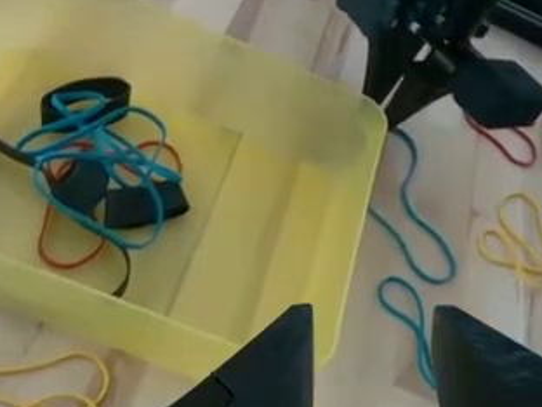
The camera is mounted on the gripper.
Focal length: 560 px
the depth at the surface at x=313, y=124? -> 37.3 cm
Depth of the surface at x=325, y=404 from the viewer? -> 29.7 cm
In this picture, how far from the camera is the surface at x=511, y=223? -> 41.5 cm
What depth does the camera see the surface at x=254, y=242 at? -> 34.5 cm
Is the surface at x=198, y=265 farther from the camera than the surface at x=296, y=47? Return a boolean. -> false
